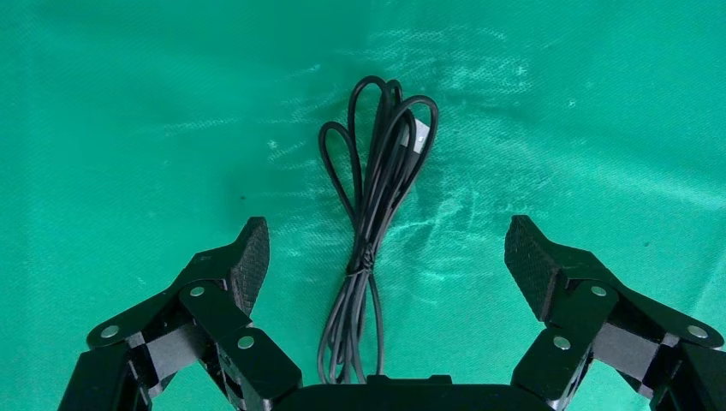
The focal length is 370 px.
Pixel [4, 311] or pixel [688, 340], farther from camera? pixel [4, 311]
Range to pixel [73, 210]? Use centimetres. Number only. 17.4
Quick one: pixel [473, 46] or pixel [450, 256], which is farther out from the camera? pixel [450, 256]
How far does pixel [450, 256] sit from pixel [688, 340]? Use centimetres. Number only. 12.1
